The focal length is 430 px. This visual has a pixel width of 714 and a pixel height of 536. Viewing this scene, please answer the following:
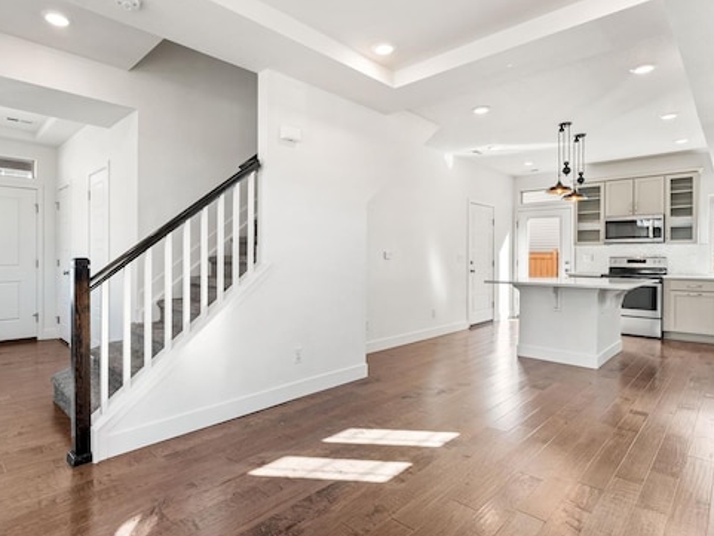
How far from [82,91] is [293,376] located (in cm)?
297

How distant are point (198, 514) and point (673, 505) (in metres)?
2.24

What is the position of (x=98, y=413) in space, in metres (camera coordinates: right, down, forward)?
(-1.56, 0.87, 2.45)

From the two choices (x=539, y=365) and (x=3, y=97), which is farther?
(x=539, y=365)

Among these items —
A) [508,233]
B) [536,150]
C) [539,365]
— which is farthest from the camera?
[508,233]

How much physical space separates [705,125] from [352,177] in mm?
3444

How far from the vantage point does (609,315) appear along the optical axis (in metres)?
5.22

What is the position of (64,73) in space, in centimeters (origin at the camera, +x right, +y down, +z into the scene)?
(-239, -159, 322)

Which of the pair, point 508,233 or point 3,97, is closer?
point 3,97

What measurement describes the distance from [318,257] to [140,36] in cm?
224

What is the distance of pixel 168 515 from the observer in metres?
1.93

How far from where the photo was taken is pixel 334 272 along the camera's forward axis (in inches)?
153

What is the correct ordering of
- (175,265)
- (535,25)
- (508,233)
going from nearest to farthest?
(535,25), (175,265), (508,233)

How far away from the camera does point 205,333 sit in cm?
290

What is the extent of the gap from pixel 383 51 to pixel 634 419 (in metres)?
3.31

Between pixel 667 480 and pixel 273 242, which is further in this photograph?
pixel 273 242

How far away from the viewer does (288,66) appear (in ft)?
10.5

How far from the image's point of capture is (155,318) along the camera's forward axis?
378cm

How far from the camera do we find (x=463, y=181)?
7.16 metres

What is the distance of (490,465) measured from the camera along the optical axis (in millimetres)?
2541

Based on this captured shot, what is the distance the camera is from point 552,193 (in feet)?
17.1

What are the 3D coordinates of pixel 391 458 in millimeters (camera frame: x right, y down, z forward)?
(188, 1119, 2590)

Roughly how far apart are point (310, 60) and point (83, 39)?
1.77m
